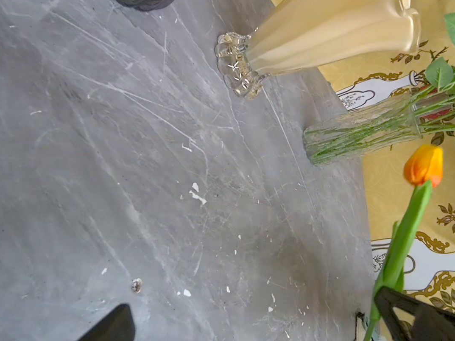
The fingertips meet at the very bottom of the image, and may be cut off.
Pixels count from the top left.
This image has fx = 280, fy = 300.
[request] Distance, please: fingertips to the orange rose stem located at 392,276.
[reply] 19.6 cm
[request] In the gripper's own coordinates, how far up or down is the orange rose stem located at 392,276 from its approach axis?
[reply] 11.1 cm down
